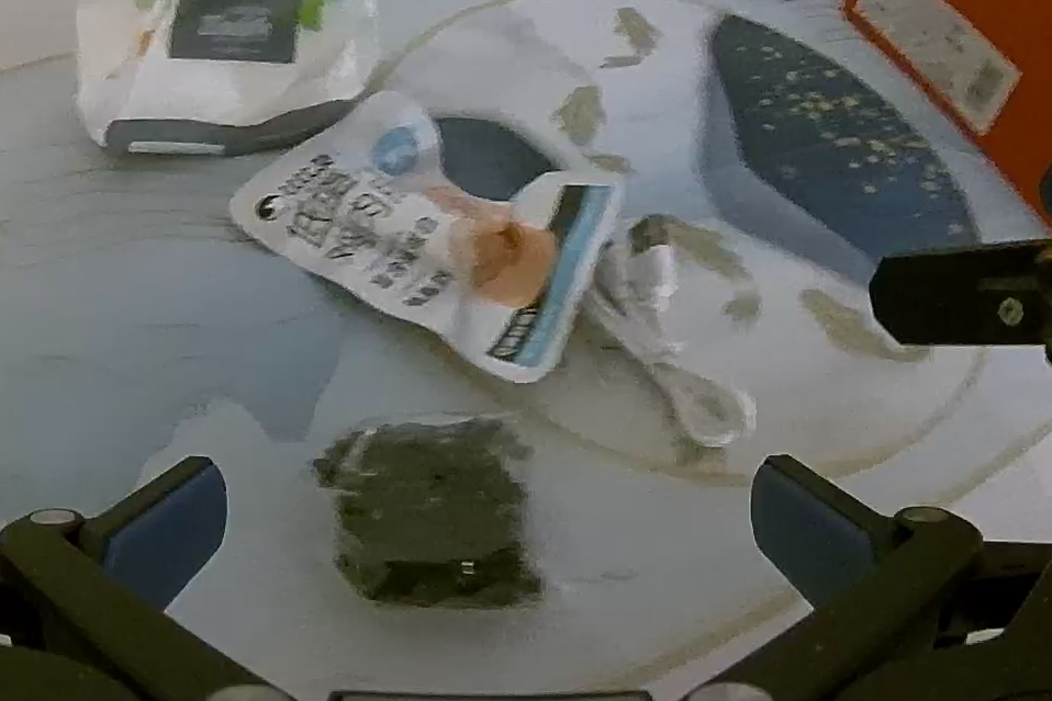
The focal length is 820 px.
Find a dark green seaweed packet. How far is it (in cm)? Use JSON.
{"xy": [433, 507], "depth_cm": 16.9}
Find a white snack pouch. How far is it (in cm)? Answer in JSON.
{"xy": [421, 239], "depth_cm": 23.5}
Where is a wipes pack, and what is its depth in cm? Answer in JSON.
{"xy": [224, 43], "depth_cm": 26.5}
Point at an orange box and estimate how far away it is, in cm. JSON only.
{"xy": [1037, 52], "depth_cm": 28.2}
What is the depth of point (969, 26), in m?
0.313
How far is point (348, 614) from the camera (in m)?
0.178
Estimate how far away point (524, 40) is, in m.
0.333
